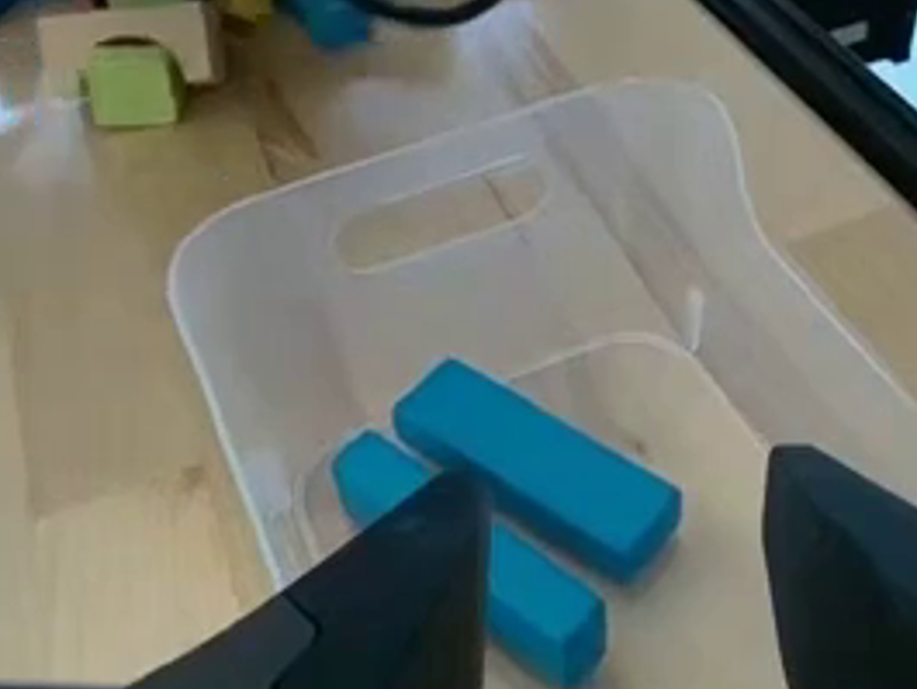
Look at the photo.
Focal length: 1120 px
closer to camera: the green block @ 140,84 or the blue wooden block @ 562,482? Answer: The blue wooden block
